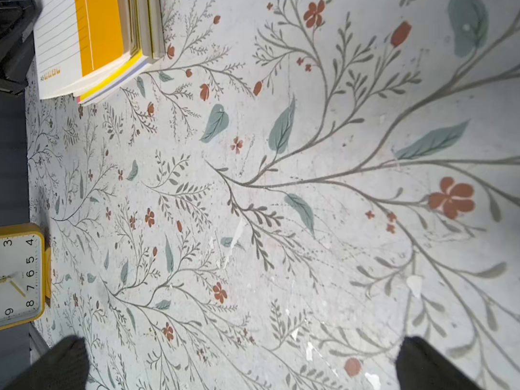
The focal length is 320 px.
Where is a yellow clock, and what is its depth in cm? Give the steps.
Pixel: (6, 279)
Opposite edges: (7, 226), (12, 326)
Apparent span = √((12 - 7)² + (326 - 226)²) = 100 px
True span ≈ 15.5 cm
Depth = focal length × true span / apparent span = 320 × 15.5 / 100 = 49.6 cm
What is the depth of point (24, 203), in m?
0.66
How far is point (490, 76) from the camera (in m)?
0.12
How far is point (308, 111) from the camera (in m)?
0.18
